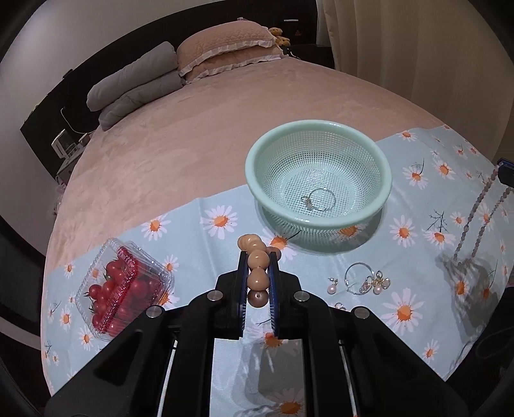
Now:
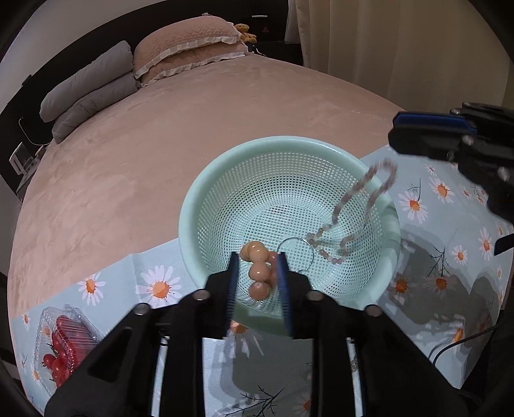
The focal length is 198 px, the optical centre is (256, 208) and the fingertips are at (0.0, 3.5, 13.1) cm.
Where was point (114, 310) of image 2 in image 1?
[175, 242]
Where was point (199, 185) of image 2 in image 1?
[257, 148]
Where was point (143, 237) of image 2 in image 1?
[207, 187]
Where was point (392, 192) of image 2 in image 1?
[397, 165]
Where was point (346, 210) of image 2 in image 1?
[359, 172]
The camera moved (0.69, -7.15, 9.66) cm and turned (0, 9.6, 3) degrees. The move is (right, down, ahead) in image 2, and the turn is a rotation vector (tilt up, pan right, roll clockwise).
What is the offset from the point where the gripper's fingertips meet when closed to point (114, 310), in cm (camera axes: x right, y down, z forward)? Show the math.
Match in image 1: (175, 242)
Lens distortion: too large to triangulate
Depth ≈ 17.9 cm
Right of the camera ≈ -18.2 cm
Down from the camera ≈ 13.1 cm
Offset = (right, down, depth) - fingertips = (-18.2, 13.1, 17.9) - (0.0, 3.5, 13.1) = (-18.2, 9.6, 4.8) cm
If I closed now, would that point be between the fingertips? no
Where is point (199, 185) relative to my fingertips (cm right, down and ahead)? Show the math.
Match in image 1: (257, 148)
Lens distortion: too large to triangulate
Depth ≈ 19.1 cm
Right of the camera ≈ -5.7 cm
Down from the camera ≈ -2.3 cm
Offset = (right, down, depth) - fingertips = (-5.7, -2.3, 19.1) - (0.0, 3.5, 13.1) = (-5.7, -5.8, 6.0) cm
If I closed now, would that point be between the fingertips? no
